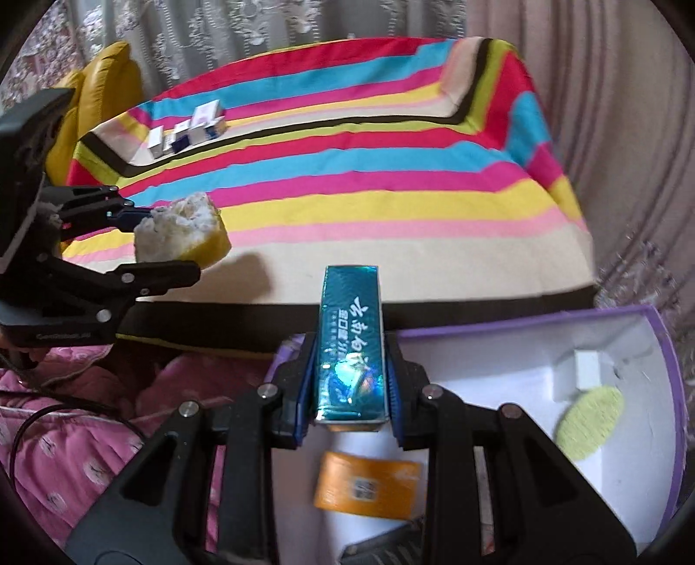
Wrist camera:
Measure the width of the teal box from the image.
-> 2.4 cm
